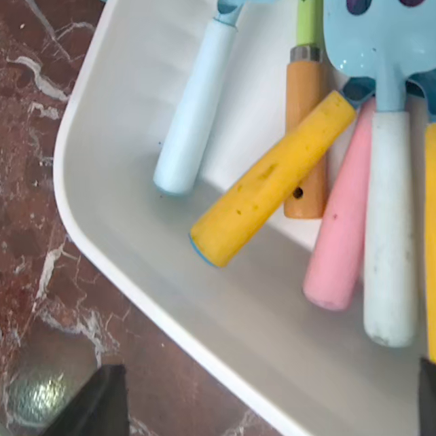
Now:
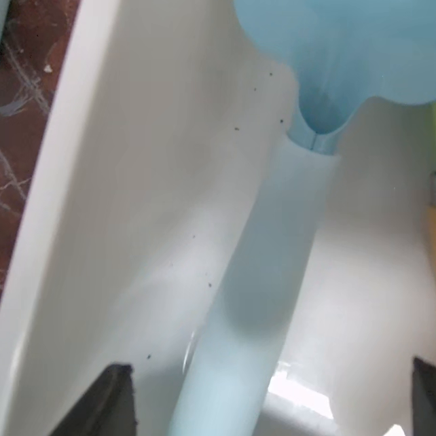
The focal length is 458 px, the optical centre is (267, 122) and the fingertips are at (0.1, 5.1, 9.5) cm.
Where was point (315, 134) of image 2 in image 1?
[220, 15]
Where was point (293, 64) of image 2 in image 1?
out of view
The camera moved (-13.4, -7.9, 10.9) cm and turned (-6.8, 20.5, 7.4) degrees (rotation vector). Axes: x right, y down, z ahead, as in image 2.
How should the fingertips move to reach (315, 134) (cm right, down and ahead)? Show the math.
In image 1: (220, 15)
Lens distortion: small
Corrected for the turn = (220, 15) rotated by (6.8, -20.5, -7.4) degrees = (14, -41)
Disparity in x = 14 - 315 = -301 px
Pixels from centre = 14 - 267 = -253 px
Depth = (focal length × move right - pixels from centre × move ahead) / disparity = (458 × (-13.4) - (-253) × 10.9) / (-301) = (-6137.2 - (-2757.7)) / (-301) = -3379.5 / (-301) = 11.2 cm
Right of the camera = (x - centre x) × depth / focal length = (315 - 267) × 11.2 / 458 = 1.2 cm
Down from the camera = (y - centre y) × depth / focal length = (134 - 122) × 11.2 / 458 = 0.3 cm
Offset = (right, down, depth) - fingertips = (1.2, 0.3, 11.2) - (0.1, 5.1, 9.5) = (1.1, -4.8, 1.7) cm
Would closing now pinch that exact spot? no
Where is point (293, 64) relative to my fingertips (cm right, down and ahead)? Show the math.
In image 1: out of view, so can't triangulate
Estimated depth ≈ 11.9 cm
Right of the camera = (x - centre x) × depth / focal length = (293 - 267) × 11.9 / 458 = 0.7 cm
Down from the camera = (y - centre y) × depth / focal length = (64 - 122) × 11.9 / 458 = -1.5 cm
Offset = (right, down, depth) - fingertips = (0.7, -1.5, 11.9) - (0.1, 5.1, 9.5) = (0.6, -6.6, 2.4) cm
Would closing now pinch that exact spot? no
